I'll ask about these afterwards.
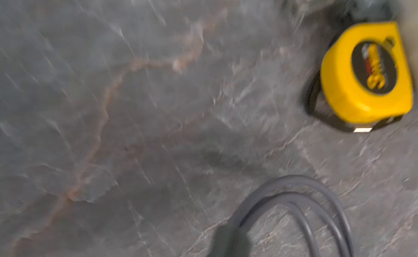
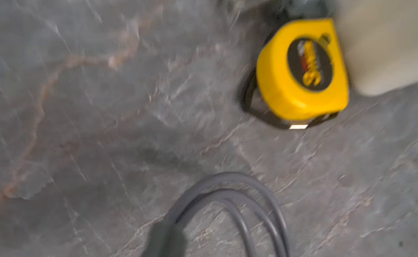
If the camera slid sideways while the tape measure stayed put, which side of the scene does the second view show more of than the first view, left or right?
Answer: Right.
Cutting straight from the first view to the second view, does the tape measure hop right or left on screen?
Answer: Left.
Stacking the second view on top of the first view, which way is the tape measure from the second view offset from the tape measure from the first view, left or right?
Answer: Left.
